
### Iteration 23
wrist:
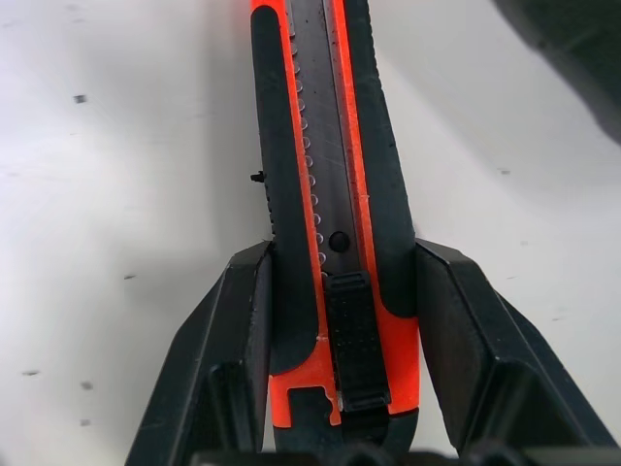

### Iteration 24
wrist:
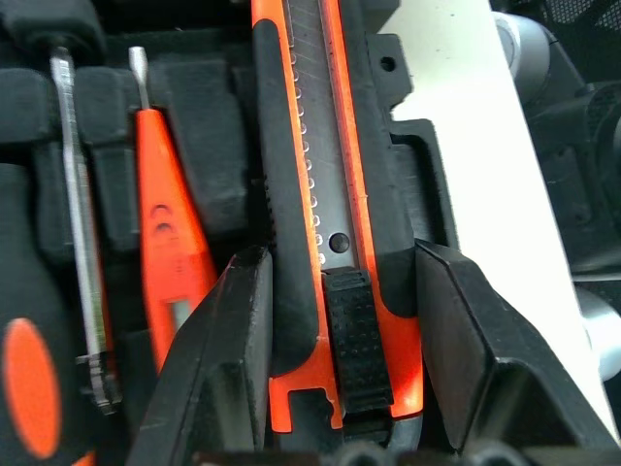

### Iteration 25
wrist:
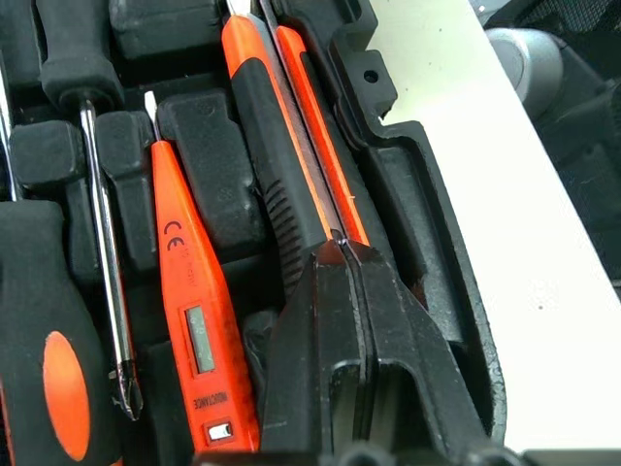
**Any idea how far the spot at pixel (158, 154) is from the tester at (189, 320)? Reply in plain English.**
The distance of the spot at pixel (158, 154) from the tester at (189, 320) is about 5.0cm.

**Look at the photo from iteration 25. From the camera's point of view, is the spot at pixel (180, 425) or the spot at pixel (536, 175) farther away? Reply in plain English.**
Between the spot at pixel (536, 175) and the spot at pixel (180, 425), the greater distance from the camera belongs to the spot at pixel (536, 175).

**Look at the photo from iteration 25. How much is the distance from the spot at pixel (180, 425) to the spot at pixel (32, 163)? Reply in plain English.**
The actual distance between the spot at pixel (180, 425) and the spot at pixel (32, 163) is close to 8.5cm.

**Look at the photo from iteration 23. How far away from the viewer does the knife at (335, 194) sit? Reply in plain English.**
From where the picture was taken, the knife at (335, 194) is about 9.5cm away.

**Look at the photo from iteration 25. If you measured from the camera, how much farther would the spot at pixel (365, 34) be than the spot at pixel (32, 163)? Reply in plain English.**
The depth offset of the spot at pixel (365, 34) relative to the spot at pixel (32, 163) is 2.0cm.

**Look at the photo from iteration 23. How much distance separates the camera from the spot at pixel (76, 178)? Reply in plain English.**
Measured from the camera, the spot at pixel (76, 178) is 10.2cm away.

